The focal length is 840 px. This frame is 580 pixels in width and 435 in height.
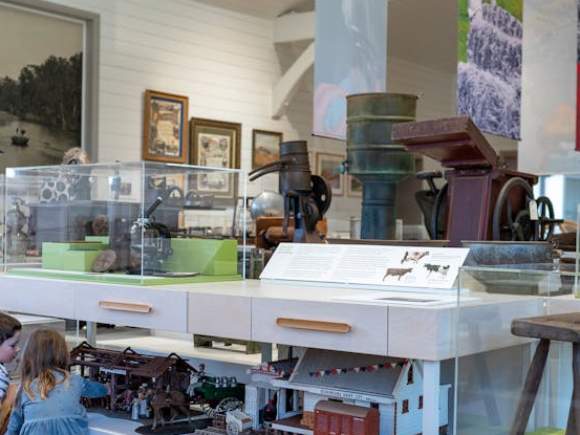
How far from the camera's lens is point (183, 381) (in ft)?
13.1

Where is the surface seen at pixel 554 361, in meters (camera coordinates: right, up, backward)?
(0.83, -0.45, -2.69)

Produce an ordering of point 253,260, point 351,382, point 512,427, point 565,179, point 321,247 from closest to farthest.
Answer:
point 512,427
point 351,382
point 321,247
point 253,260
point 565,179

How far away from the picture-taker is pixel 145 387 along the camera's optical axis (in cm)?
392

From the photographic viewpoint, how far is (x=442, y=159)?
3940 millimetres

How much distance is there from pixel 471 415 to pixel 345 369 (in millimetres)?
679

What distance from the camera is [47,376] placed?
144 inches

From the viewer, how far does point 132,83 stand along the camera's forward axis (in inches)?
391

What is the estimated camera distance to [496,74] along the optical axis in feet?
20.8

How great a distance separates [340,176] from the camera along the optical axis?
43.5ft

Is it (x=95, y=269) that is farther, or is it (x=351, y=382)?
(x=95, y=269)

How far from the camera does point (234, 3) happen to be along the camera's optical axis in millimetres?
11065

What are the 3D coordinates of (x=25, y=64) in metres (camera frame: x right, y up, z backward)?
(-2.78, 1.61, -8.78)

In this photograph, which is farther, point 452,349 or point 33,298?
point 33,298

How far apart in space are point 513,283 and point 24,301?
2561 mm

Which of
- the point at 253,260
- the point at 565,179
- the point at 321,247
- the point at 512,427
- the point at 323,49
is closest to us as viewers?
the point at 512,427

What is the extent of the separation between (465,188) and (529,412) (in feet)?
4.66

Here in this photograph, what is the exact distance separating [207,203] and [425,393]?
187 centimetres

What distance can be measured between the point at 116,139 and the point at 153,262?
5.95 meters

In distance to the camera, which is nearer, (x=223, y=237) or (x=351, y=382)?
(x=351, y=382)

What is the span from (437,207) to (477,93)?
203cm

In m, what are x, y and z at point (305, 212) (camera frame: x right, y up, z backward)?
(0.08, 0.03, -4.54)

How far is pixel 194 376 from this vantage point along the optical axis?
13.6 feet
